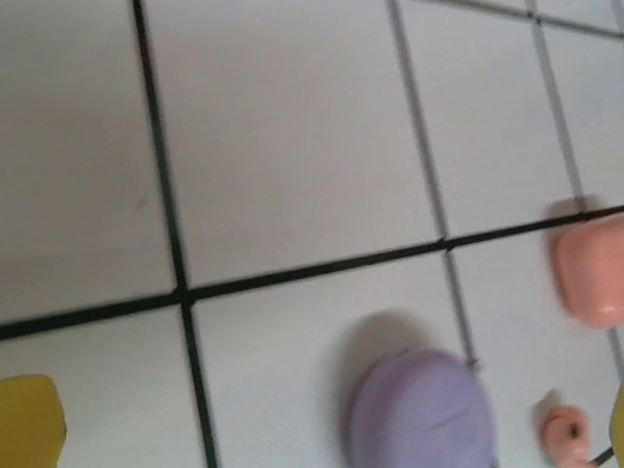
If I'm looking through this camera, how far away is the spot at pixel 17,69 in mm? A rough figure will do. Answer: 128 mm
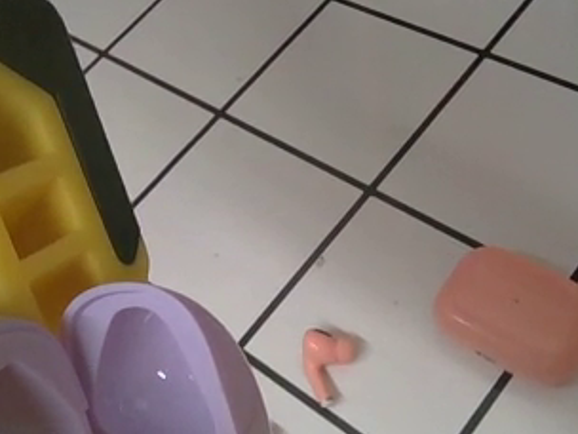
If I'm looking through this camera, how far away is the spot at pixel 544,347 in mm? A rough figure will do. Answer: 285 mm
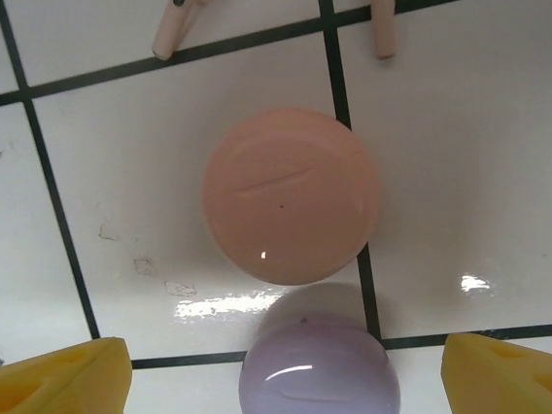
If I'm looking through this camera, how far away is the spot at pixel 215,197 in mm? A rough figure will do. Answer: 104 mm
